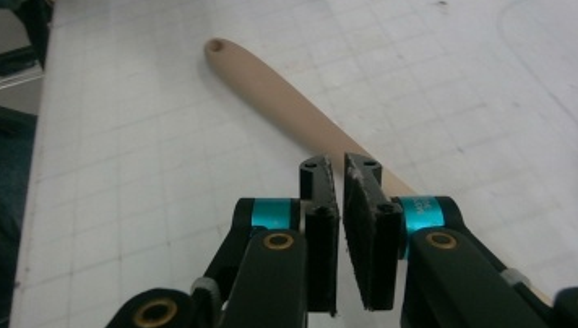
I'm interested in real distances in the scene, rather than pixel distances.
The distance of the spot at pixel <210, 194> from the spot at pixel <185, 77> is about 8.5 centimeters.
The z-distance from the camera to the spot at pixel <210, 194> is 17.4 centimeters.
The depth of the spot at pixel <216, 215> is 16.7 centimeters.
